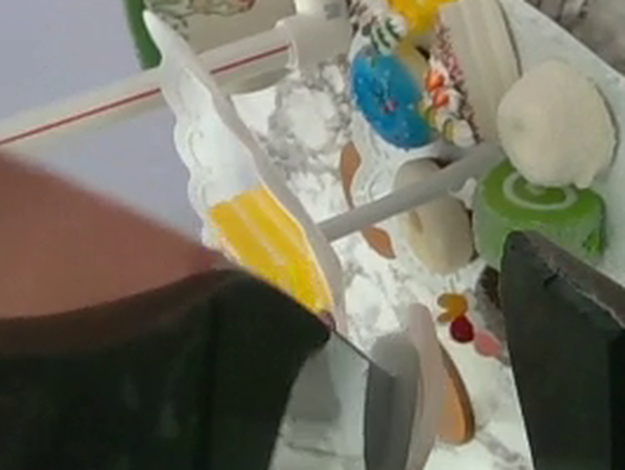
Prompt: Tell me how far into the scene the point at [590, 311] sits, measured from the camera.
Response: 10.4 cm or so.

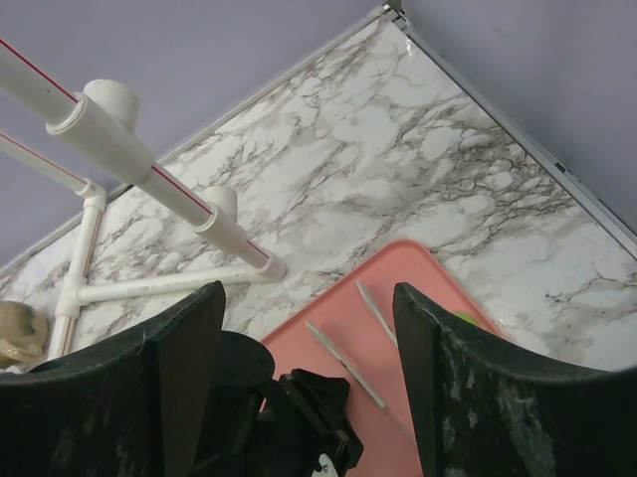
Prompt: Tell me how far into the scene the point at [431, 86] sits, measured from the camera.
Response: 55.2 cm or so.

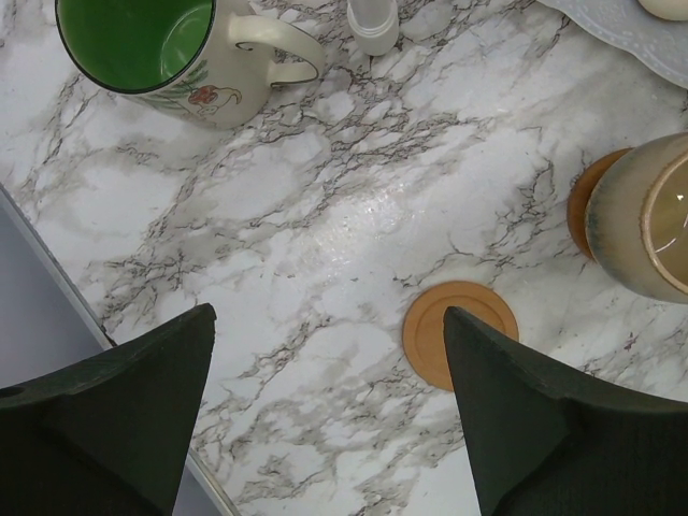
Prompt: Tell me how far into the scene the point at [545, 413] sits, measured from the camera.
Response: 7.4 cm or so.

